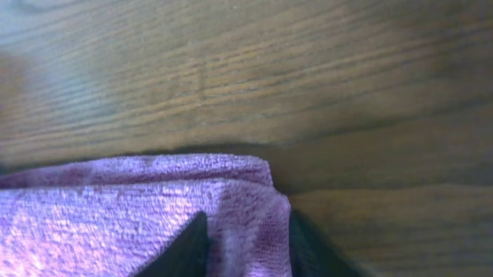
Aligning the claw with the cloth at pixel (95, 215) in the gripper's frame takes 8.4 centimeters left and 2.7 centimeters down.
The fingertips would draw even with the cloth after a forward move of 3.7 centimeters.
